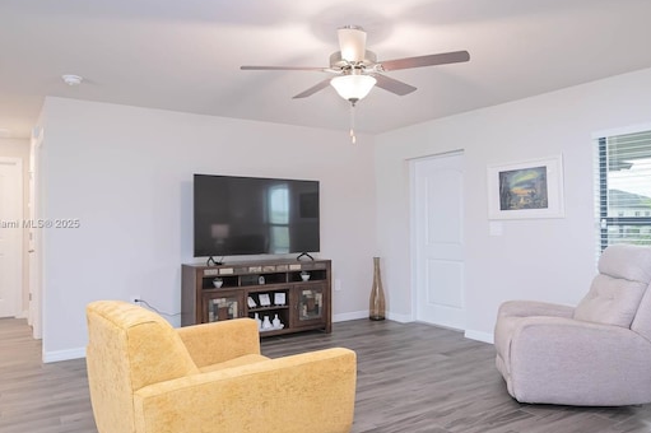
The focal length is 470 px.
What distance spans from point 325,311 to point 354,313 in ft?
2.76

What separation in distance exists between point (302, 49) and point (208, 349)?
1.99 meters

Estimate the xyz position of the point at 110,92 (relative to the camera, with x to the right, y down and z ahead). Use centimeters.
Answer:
(-188, -108, 410)

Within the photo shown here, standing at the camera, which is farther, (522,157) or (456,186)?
(456,186)

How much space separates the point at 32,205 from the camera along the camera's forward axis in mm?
5360

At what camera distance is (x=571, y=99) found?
4.10 metres

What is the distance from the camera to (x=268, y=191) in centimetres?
508

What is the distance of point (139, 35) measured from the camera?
2.90 m

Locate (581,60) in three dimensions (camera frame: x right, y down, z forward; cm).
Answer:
(185, -113, 342)

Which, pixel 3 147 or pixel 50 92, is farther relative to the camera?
pixel 3 147

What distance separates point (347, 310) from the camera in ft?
19.3

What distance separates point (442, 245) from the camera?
553cm

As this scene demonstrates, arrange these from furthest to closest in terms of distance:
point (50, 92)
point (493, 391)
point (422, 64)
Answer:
point (50, 92) → point (493, 391) → point (422, 64)

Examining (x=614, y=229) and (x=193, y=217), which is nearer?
(x=614, y=229)

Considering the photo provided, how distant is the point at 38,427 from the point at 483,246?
4037 millimetres

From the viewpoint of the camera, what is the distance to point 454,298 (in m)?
5.40

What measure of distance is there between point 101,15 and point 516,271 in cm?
398

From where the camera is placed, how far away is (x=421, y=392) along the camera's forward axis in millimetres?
3297

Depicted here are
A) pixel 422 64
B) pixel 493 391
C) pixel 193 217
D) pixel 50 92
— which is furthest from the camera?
pixel 193 217

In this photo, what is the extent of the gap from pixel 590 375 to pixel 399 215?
3.22 meters

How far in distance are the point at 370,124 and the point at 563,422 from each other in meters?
3.70

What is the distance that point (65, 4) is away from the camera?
2500mm

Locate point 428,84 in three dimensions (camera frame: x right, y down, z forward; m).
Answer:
(0.87, -1.11, 3.98)
